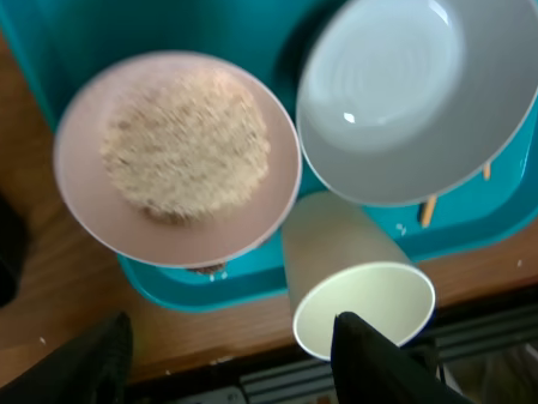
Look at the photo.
Q1. distance from fingertips to the teal tray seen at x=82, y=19?
[A] 26.6 cm
[B] 17.3 cm
A1. [B] 17.3 cm

